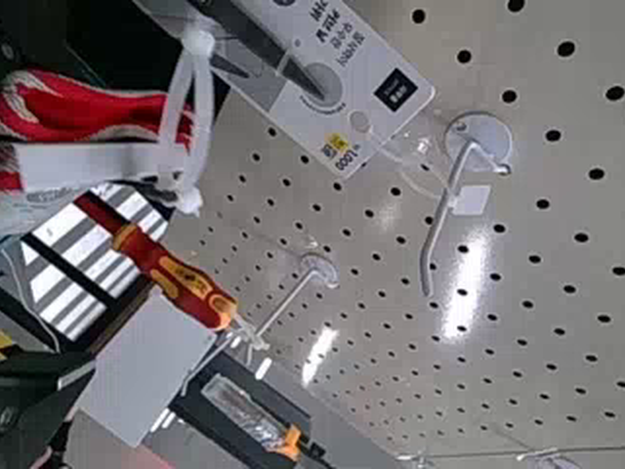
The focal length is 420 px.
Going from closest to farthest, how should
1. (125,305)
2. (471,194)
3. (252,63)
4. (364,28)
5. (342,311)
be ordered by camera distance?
(364,28) → (252,63) → (471,194) → (342,311) → (125,305)

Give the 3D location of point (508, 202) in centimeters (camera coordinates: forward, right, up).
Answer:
(24.5, 11.0, 1.8)

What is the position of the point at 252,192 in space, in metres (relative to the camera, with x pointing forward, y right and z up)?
(0.335, -0.048, 0.033)

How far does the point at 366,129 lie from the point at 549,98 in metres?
0.087

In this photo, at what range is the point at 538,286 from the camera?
10.80 inches

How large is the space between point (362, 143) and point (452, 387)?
28.0 cm

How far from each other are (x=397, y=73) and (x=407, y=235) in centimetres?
14.1

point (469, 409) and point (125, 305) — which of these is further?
point (125, 305)

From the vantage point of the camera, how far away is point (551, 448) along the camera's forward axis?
0.383 meters

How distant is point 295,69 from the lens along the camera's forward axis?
0.620ft

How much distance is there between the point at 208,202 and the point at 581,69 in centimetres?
28.0

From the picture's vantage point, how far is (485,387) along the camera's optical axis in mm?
367

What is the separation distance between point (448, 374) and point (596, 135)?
0.243 metres

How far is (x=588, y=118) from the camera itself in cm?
20.1

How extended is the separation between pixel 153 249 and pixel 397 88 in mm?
201

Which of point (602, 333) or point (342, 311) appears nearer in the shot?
point (602, 333)

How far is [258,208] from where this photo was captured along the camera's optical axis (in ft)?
1.131

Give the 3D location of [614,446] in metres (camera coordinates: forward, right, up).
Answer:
(0.344, 0.235, -0.166)

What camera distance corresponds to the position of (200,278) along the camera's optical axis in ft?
0.953

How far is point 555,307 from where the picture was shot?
27.9cm

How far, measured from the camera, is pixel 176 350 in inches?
46.90

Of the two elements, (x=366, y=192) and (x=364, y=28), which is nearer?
(x=364, y=28)

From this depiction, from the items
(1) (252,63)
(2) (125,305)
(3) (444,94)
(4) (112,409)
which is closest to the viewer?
(1) (252,63)
